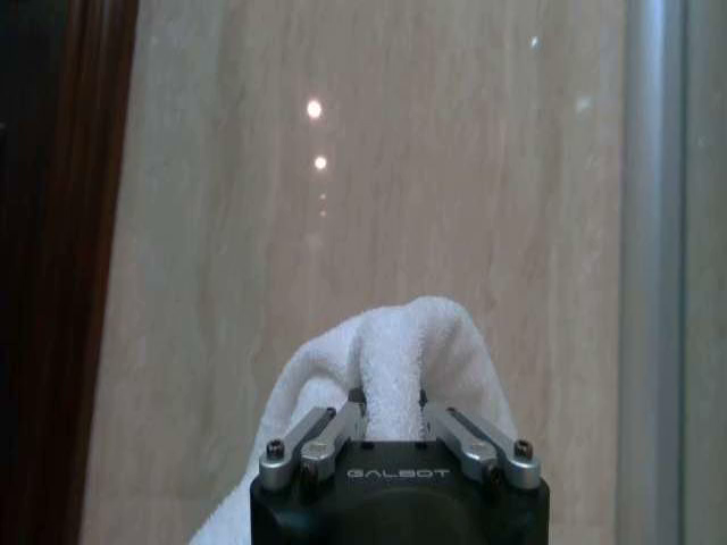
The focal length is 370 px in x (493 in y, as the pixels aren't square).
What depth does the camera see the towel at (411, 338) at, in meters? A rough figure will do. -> 0.19 m
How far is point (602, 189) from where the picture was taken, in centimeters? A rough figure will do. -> 37 cm
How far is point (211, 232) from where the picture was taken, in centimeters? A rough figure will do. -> 33 cm
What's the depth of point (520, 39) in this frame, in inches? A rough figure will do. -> 15 in
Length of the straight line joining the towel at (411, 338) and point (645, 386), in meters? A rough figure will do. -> 0.26 m
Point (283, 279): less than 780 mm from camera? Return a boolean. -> true
